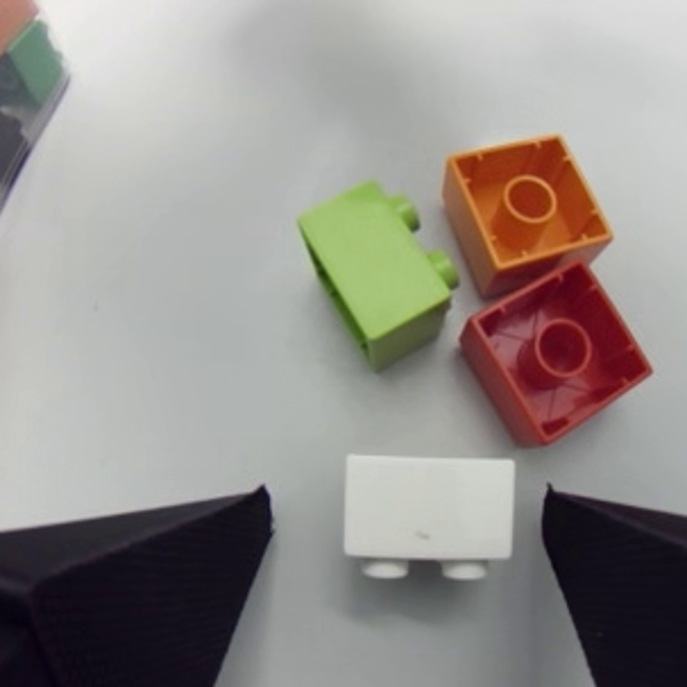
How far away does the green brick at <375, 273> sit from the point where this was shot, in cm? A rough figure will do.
10
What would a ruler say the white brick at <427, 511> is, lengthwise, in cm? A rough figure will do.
3
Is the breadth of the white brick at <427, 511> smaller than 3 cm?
Yes.
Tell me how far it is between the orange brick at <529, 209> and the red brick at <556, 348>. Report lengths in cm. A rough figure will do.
4
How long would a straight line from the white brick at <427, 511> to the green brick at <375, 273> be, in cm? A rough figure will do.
5
